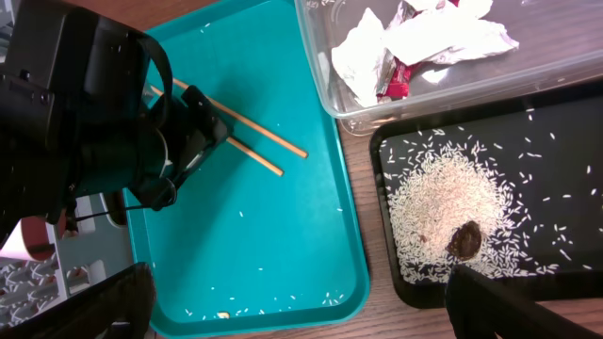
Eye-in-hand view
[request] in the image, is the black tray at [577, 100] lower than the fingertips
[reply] No.
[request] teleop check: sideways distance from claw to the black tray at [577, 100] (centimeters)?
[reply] 27.3 cm to the right.
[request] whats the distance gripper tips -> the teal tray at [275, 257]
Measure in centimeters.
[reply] 29.2 cm.
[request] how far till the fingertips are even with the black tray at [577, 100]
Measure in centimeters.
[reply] 23.0 cm.
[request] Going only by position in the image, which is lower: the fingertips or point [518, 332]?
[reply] Point [518, 332].
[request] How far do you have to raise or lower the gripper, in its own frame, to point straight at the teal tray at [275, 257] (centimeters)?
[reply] 18.5 cm down.
